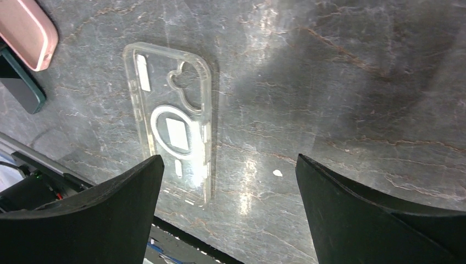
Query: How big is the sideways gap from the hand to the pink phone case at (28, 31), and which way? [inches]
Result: left 8.0
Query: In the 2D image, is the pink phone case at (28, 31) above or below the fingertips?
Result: above
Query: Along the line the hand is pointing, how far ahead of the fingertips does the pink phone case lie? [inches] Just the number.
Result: 6.0
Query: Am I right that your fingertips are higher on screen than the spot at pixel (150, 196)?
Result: yes
